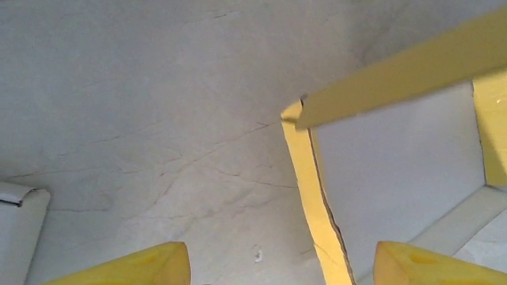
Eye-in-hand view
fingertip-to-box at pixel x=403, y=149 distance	8.1 inches
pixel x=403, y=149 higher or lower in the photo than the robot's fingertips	higher
